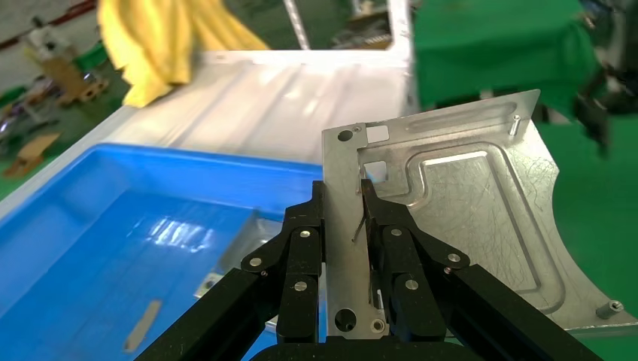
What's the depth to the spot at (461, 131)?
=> The spot at (461, 131) sits 0.197 m from the camera.
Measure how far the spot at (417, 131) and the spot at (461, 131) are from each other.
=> The spot at (417, 131) and the spot at (461, 131) sit about 0.026 m from each other.
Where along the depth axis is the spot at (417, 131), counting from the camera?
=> The distance between the lens and the spot at (417, 131) is 0.198 m.
